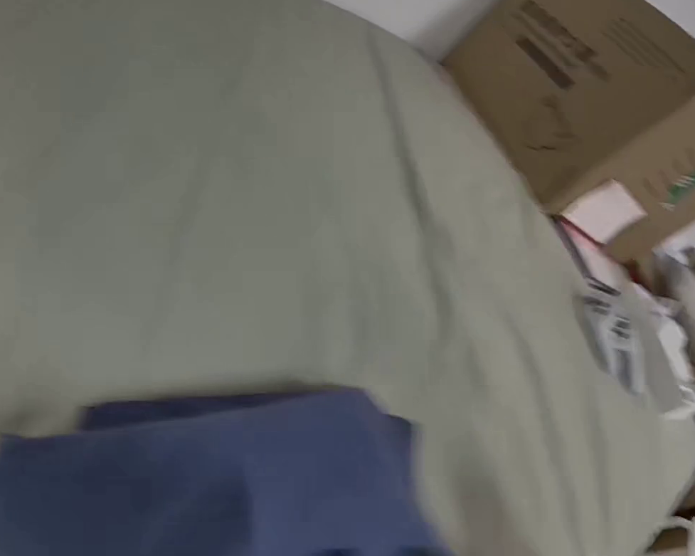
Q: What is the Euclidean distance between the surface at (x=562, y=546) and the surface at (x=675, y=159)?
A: About 80.3 cm.
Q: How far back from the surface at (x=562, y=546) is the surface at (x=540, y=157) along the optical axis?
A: About 52.4 cm.
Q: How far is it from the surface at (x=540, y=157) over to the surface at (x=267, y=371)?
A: About 78.2 cm.
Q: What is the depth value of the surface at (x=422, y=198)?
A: About 45.3 cm.
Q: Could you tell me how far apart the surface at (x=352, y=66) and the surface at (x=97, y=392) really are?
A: About 60.4 cm.
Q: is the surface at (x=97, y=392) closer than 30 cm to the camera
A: Yes.
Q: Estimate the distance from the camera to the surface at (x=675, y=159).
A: About 65.2 cm.
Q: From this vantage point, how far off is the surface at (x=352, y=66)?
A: About 61.1 cm.
